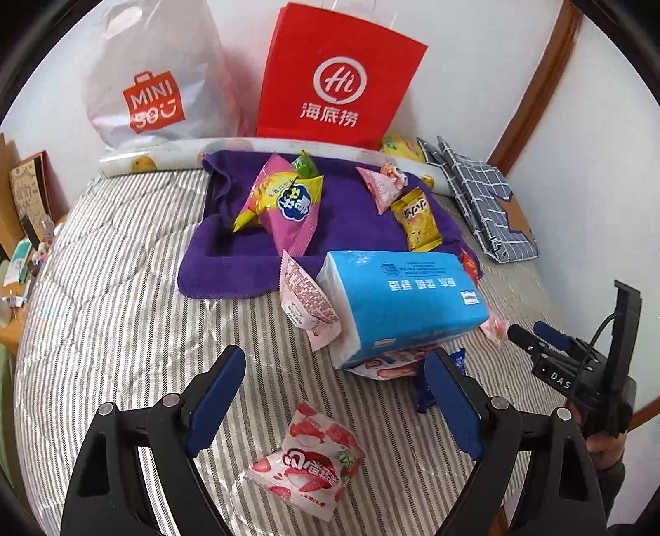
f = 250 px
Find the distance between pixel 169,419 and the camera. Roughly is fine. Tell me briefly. The scene depth at pixel 169,419 is 57 millimeters.
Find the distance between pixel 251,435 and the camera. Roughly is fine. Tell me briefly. The scene depth at pixel 251,435 is 151 millimeters.
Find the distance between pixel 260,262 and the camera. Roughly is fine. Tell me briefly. The scene depth at pixel 260,262 is 202 millimeters.
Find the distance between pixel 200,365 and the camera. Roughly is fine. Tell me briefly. The scene depth at pixel 200,365 is 172 millimeters.
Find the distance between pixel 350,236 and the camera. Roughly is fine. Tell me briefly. The scene depth at pixel 350,236 is 308 millimeters.
